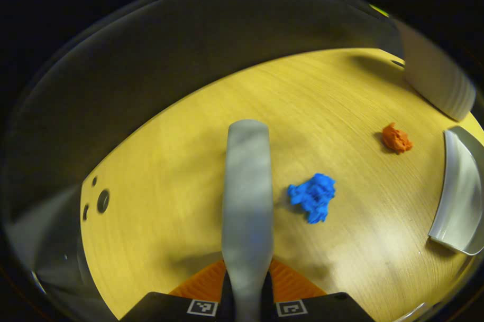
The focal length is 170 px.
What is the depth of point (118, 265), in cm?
17.3
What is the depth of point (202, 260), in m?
0.153
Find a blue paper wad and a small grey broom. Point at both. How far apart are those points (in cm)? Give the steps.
Blue paper wad: pixel (312, 196), depth ≈ 13.8 cm
Small grey broom: pixel (248, 190), depth ≈ 11.5 cm
Offset across the image ≈ 5.7 cm
Depth offset = 13.8 - 11.5 = 2.3 cm
Straight-line distance = √(offset across the image² + depth offset²) = √(5.7² + 2.3²) = 6.1 cm
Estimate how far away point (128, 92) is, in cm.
20.2
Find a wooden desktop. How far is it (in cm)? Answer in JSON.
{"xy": [161, 200], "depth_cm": 19.7}
